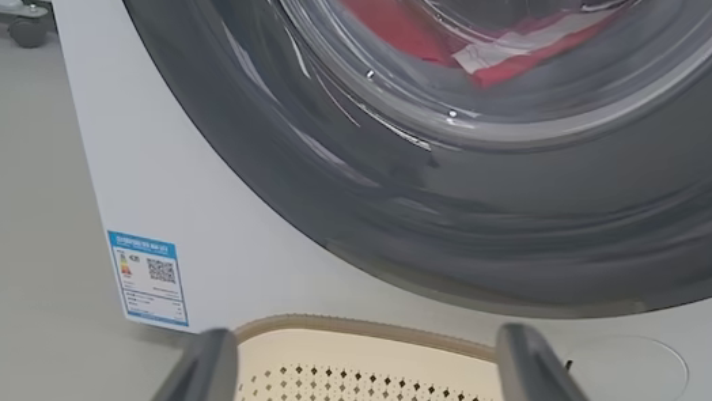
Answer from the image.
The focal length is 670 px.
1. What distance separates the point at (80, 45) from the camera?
0.433 metres
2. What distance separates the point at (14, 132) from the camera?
0.821 metres
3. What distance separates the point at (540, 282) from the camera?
0.354 metres
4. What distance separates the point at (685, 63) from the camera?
0.356 metres
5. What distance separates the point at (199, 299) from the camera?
0.559 metres
